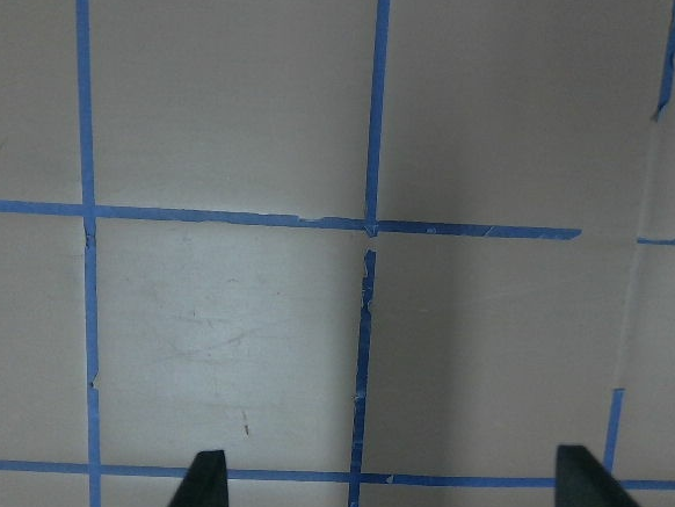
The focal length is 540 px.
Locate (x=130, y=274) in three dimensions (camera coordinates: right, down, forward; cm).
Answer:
(-18.0, 1.8, 47.1)

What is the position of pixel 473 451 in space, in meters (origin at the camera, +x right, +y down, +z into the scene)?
(0.129, 0.187, 0.502)

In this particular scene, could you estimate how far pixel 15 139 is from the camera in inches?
17.84

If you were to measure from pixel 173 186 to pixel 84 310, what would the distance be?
13.7 cm

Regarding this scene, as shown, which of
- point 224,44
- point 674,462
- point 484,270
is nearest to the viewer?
point 224,44

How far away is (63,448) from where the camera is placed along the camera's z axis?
1.618 ft

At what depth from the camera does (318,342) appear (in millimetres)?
483

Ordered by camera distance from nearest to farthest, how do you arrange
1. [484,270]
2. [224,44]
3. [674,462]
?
[224,44], [484,270], [674,462]

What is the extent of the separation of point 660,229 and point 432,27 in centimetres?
26.8

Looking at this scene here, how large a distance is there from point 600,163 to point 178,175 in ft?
1.191

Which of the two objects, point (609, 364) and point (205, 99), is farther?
point (609, 364)

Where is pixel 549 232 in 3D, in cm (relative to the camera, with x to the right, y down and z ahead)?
(18.7, -1.8, 47.3)

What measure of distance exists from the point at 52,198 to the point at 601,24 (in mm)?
484

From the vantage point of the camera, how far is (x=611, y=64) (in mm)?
453

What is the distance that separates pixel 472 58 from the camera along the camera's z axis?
17.73 inches

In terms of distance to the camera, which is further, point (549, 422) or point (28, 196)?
point (549, 422)

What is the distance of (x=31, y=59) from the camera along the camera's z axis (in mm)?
444

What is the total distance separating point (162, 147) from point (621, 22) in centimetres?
39.7

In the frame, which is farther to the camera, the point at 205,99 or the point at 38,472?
the point at 38,472

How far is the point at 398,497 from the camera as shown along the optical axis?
1.662 ft

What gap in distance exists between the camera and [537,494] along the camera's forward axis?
0.510 metres

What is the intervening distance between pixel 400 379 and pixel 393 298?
0.252 ft

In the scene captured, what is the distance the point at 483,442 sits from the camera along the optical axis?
50.0 centimetres
